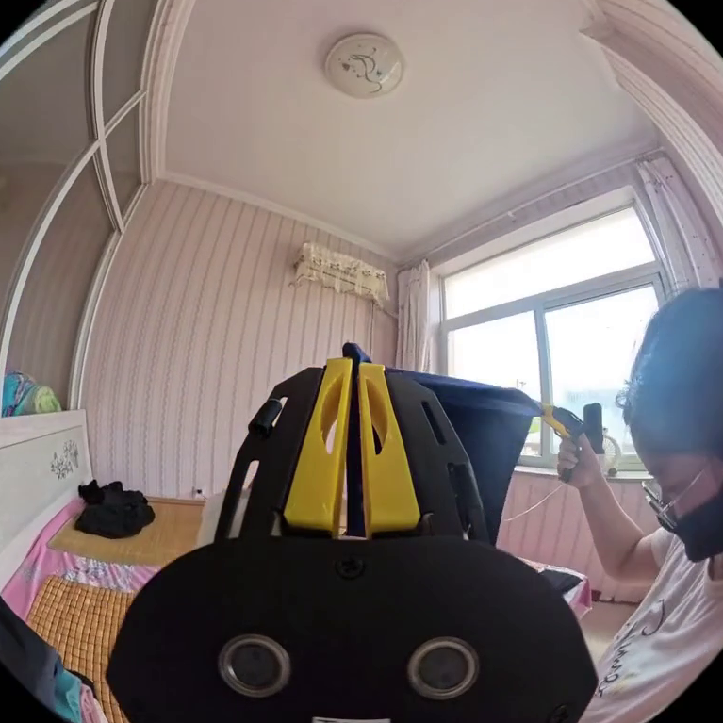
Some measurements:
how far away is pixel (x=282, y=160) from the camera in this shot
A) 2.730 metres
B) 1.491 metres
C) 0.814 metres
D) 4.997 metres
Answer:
B
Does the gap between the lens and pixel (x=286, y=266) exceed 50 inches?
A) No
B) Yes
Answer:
B
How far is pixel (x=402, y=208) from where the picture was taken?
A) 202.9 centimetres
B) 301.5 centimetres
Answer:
A
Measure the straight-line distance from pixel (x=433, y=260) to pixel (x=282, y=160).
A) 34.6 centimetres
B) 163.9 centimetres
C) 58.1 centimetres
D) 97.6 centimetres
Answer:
B
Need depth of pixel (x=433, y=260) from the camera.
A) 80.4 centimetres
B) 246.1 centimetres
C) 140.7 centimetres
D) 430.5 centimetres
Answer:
B
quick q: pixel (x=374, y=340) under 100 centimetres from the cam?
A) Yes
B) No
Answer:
B
